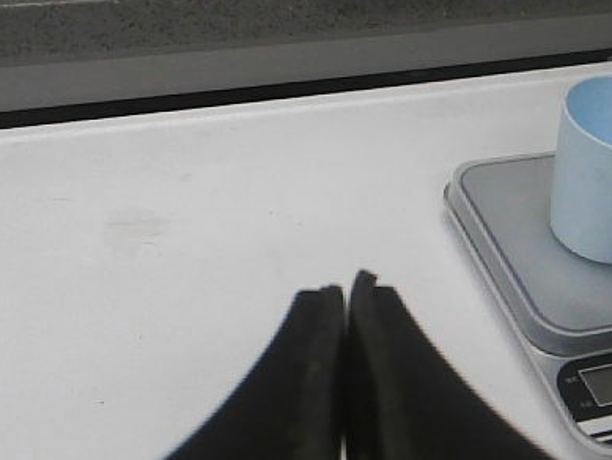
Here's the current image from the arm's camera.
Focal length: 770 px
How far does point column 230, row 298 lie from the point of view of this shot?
44.4cm.
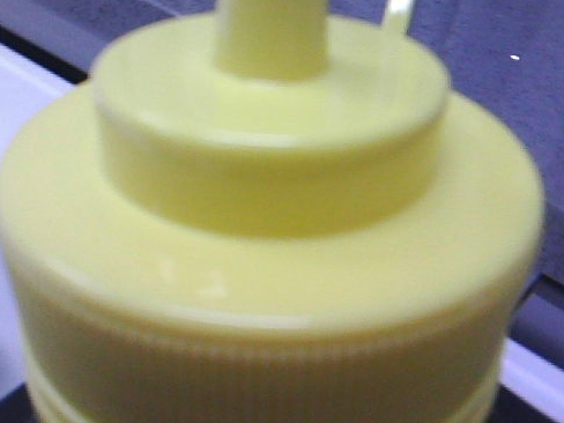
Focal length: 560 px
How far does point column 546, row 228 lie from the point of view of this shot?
28.3cm.
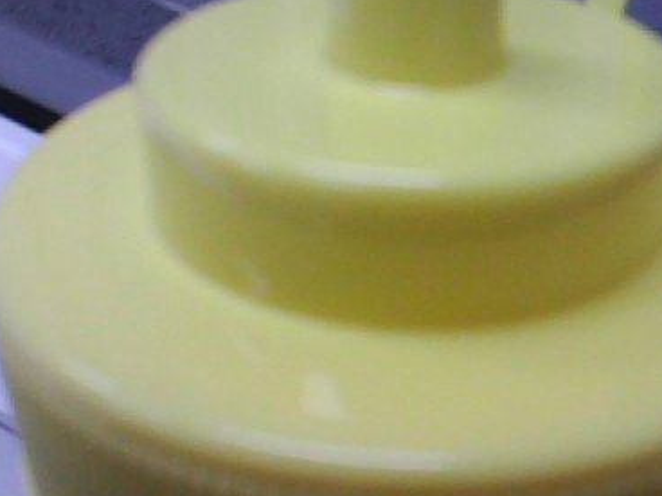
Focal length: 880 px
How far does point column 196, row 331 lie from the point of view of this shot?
5.4cm.
